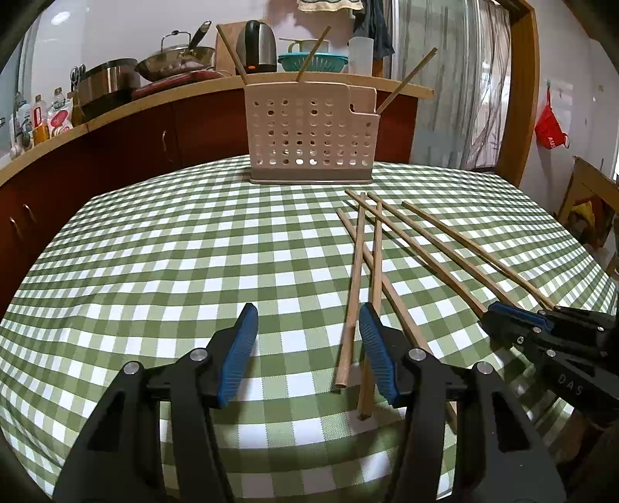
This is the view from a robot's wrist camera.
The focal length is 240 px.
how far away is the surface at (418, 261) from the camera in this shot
20.2 cm.
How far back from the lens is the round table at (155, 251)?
20.7 cm.
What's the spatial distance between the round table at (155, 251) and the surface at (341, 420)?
22.1 cm.
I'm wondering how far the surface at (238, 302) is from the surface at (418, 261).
15.8 cm.
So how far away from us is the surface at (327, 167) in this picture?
31.9 cm.
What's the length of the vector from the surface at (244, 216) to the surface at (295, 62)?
81.0 cm.
